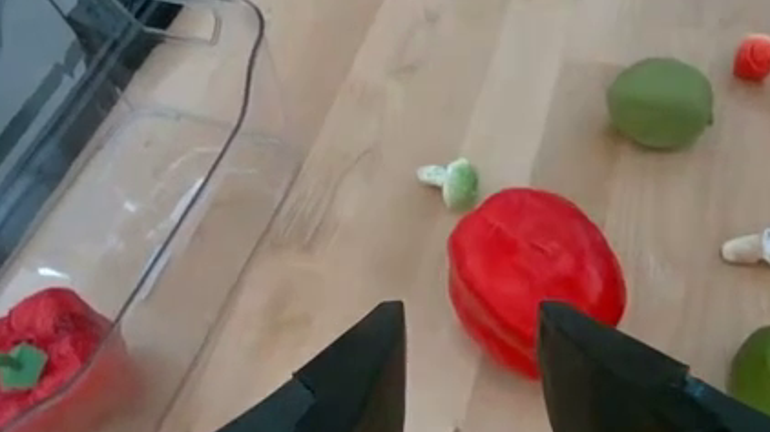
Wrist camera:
* **the small red pepper located at [41, 378] horizontal offset from tool tip:** left: 172 mm
* **TCP advance needed to reach the small red pepper located at [41, 378]:** 118 mm
* **the small red pepper located at [41, 378] height off gripper centerline, wrist view:** down: 88 mm
